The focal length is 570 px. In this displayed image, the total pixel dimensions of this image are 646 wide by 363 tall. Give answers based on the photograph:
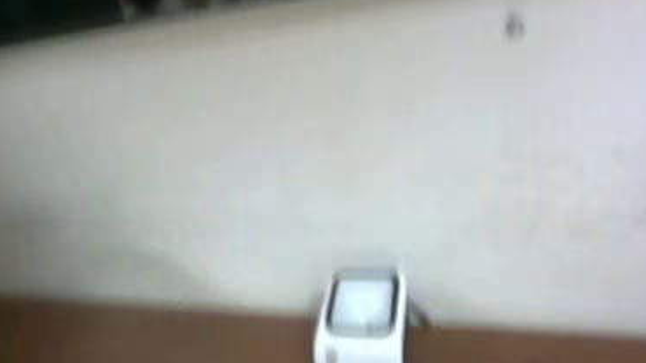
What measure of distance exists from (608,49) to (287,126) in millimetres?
320

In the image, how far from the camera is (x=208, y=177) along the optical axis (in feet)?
2.33

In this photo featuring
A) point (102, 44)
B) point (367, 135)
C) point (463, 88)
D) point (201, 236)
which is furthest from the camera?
point (201, 236)

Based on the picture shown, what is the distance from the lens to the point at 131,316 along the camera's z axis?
78.6cm

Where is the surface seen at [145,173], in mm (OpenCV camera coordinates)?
(-238, -11, 736)

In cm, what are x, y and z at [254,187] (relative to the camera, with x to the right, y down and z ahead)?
(-8.7, 0.8, 70.0)

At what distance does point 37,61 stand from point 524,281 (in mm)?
661

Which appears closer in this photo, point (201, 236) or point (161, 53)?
point (161, 53)

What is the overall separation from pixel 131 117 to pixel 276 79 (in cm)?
20.9

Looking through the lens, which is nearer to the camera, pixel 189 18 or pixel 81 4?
pixel 189 18

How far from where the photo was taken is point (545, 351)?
0.63 m

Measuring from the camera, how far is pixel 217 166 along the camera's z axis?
70.2cm

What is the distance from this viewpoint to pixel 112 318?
31.00 inches

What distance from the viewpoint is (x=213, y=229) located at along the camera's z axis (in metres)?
0.74

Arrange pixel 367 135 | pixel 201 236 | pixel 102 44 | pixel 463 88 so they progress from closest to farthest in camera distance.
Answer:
pixel 463 88 → pixel 367 135 → pixel 102 44 → pixel 201 236

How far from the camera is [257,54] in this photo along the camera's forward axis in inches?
24.99

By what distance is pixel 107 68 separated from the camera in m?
0.69

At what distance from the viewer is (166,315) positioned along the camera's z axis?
0.78 m

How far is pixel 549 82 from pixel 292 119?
10.29 inches

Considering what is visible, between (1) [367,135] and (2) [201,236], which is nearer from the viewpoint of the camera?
(1) [367,135]

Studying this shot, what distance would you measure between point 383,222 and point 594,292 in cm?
22.8

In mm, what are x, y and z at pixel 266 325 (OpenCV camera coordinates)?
(-75, 186, 726)

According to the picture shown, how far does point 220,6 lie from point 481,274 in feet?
1.38
